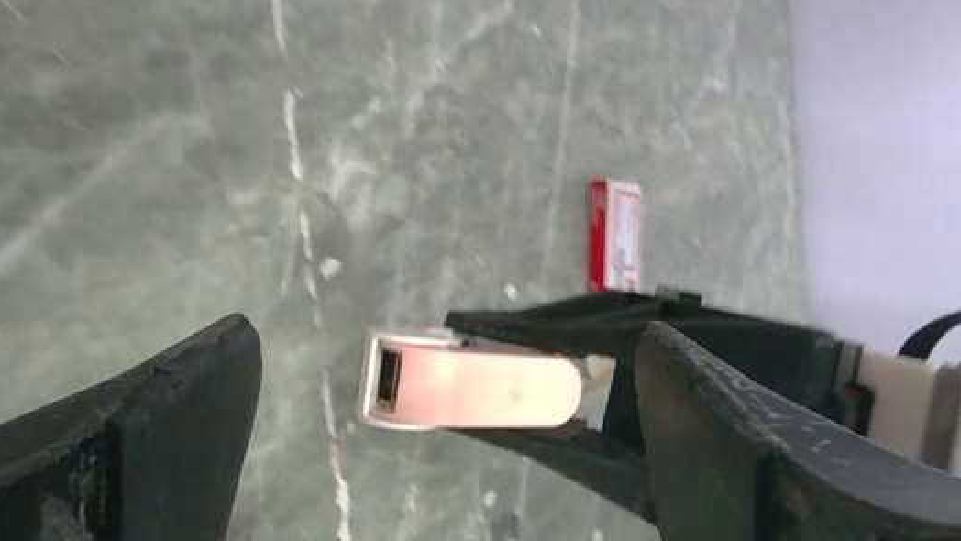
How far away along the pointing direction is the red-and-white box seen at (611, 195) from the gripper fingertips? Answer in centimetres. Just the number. 20.7
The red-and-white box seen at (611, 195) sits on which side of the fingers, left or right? right
